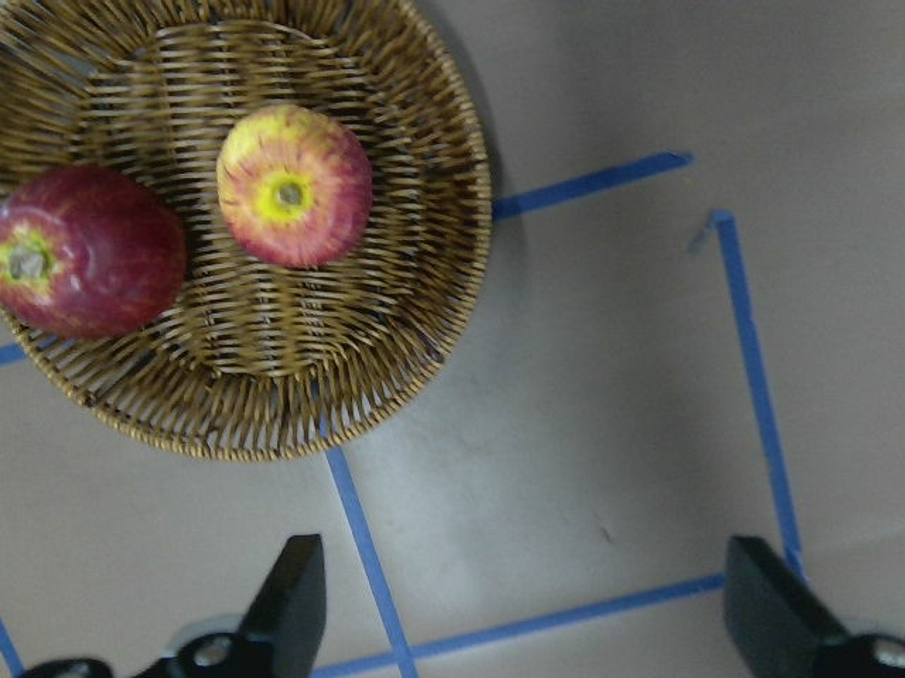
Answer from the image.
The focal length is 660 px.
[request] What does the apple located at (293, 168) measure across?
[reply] 6.8 cm.
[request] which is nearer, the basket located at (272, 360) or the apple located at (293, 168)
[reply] The apple.
